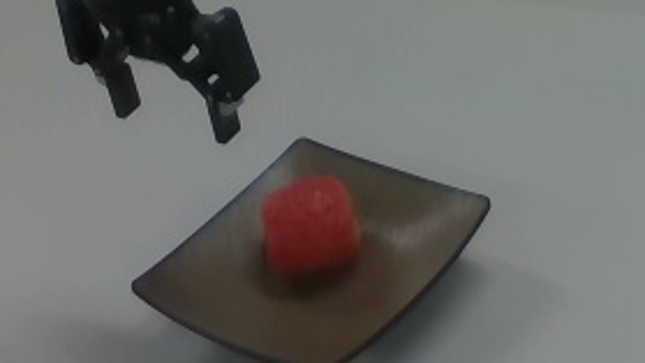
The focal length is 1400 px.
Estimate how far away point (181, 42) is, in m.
0.95
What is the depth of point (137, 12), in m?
0.92
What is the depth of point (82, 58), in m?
1.01
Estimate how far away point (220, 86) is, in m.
0.95
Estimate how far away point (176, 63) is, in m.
0.95
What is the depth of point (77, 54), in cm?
100.8
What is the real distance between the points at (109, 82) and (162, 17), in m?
0.10
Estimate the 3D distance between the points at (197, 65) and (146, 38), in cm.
3.9
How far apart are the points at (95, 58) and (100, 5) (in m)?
0.09
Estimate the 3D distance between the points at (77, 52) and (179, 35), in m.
0.11
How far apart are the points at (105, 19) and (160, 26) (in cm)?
5.1
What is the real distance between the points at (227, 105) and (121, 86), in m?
0.10
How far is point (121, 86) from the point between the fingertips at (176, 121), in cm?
4.9
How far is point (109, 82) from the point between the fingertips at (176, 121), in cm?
5.5
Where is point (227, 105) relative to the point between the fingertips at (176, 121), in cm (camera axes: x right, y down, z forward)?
4.3, -1.3, -4.7
